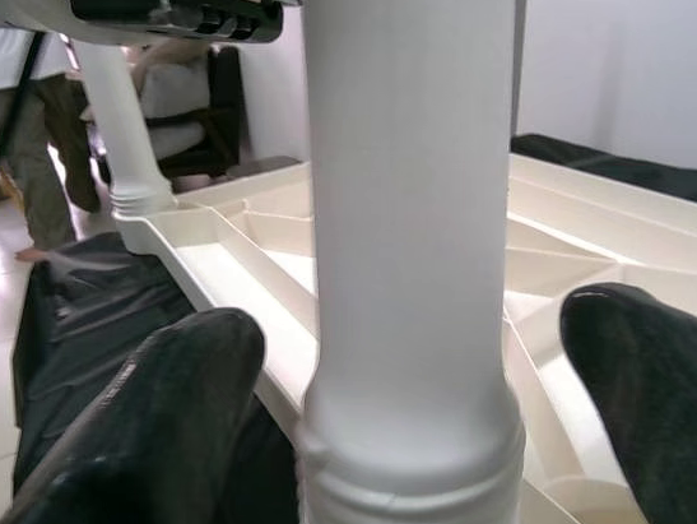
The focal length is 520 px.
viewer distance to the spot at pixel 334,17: 0.074 metres.
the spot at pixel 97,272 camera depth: 0.418 metres.
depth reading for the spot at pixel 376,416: 0.085 metres.
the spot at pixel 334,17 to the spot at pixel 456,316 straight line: 0.048 metres.
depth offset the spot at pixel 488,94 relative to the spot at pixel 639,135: -0.517 metres.
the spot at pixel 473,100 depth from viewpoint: 0.069 metres.
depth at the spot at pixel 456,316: 0.078 metres.
